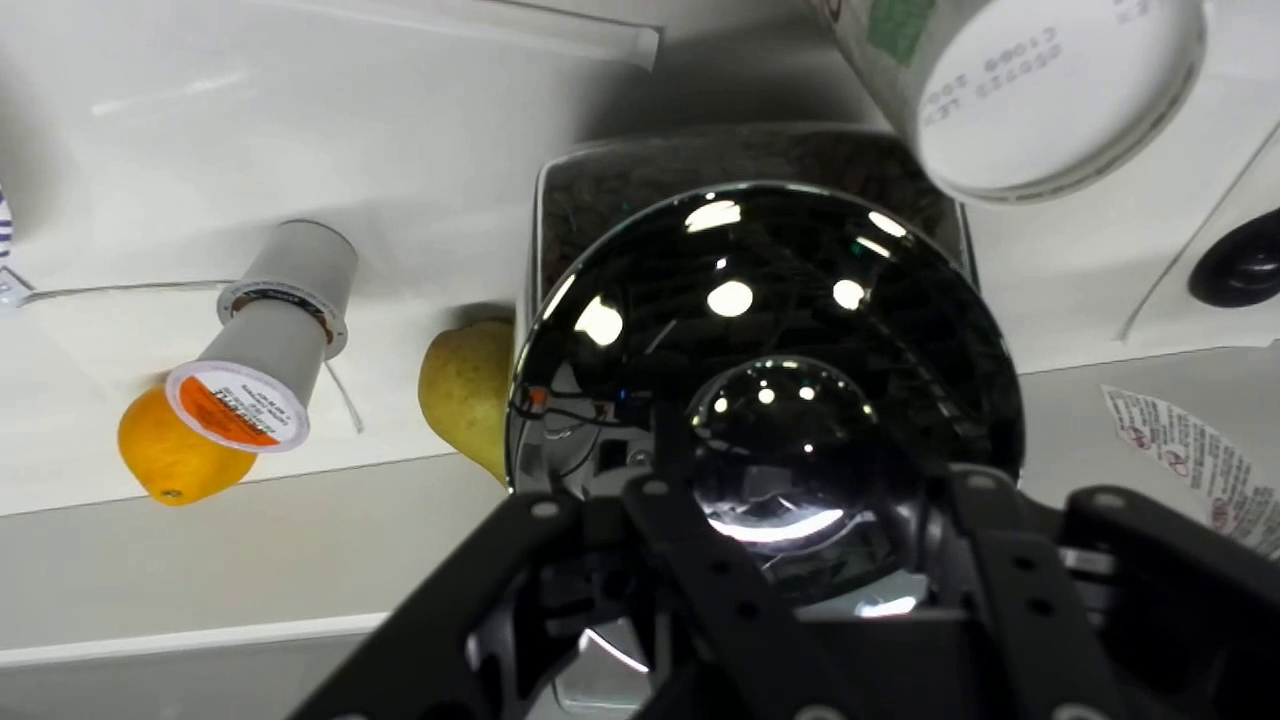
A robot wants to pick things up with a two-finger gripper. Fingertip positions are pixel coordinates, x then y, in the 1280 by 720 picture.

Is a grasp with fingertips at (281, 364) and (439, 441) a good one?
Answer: No

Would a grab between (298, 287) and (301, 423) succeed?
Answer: Yes

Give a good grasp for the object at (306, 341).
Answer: [[162, 318], [355, 388]]

